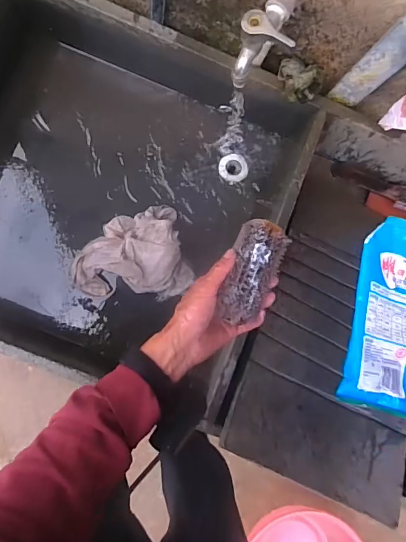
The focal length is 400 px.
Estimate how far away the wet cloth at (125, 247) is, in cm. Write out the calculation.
Endpoints: (70, 271), (193, 272)
Actual span: about 22.3 cm
Span in the image = sqrt((193 - 70)^2 + (272 - 271)^2) = 123 px
Depth = focal length * actual span / span in the image = 400 * 22.3 / 123 = 72.5 cm
